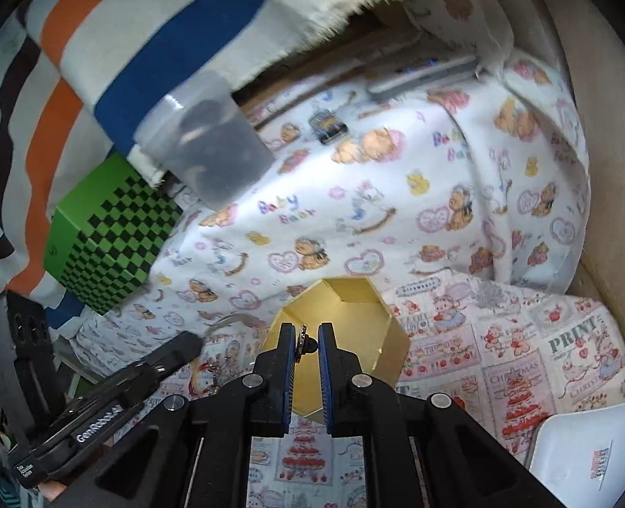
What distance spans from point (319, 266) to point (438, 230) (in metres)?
0.108

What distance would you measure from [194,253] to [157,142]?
0.352ft

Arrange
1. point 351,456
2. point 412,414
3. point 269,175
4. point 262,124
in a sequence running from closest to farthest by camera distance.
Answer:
point 412,414
point 351,456
point 269,175
point 262,124

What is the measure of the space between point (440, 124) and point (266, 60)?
16.3 cm

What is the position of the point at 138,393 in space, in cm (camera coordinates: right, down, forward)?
(-9.0, 7.2, 9.6)

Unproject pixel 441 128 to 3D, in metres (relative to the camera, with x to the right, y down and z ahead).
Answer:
(0.083, -0.082, 0.137)

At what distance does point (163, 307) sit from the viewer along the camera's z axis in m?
0.294

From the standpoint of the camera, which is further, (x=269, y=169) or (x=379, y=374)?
(x=269, y=169)

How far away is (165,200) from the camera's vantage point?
298mm

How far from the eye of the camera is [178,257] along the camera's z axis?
0.230m

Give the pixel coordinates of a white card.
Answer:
(592, 454)

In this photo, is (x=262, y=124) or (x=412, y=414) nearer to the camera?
(x=412, y=414)

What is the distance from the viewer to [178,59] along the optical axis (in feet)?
0.547

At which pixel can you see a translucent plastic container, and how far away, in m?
(205, 144), 0.174 m

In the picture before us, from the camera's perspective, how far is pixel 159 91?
7.18 inches

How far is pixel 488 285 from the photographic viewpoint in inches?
7.40

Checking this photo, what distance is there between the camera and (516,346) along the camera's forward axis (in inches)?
5.60

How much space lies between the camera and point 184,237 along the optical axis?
0.226 m

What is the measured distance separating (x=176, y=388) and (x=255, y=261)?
0.818ft
